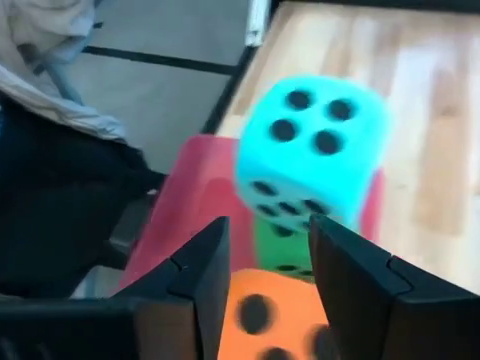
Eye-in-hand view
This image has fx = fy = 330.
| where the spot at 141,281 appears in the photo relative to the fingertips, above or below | below |
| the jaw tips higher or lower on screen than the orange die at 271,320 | higher |
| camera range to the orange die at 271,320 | 139 millimeters |
